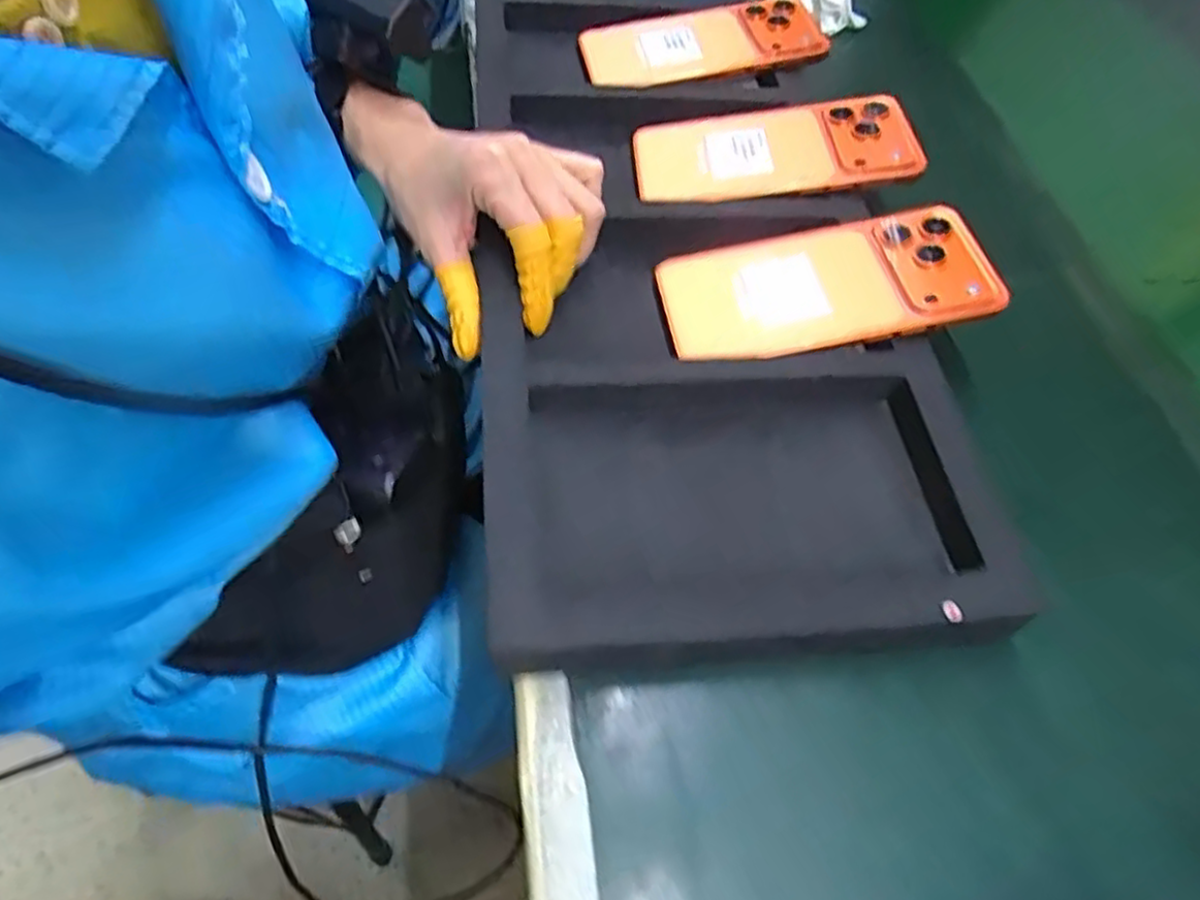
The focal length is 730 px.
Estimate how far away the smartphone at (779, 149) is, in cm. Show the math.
Opposite edges: (635, 173), (916, 134)
Physical size across the view ~ 17.1 cm
Apparent size = sqrt((916 - 635)**2 + (173 - 134)**2) = 284 px
Distance = focal length * physical size / apparent size = 730 * 17.1 / 284 = 44.0 cm
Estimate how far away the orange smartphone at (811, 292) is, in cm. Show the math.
Opposite edges: (666, 323), (990, 259)
Physical size across the view ~ 16.9 cm
Apparent size = sqrt((990 - 666)**2 + (323 - 259)**2) = 330 px
Distance = focal length * physical size / apparent size = 730 * 16.9 / 330 = 37.4 cm
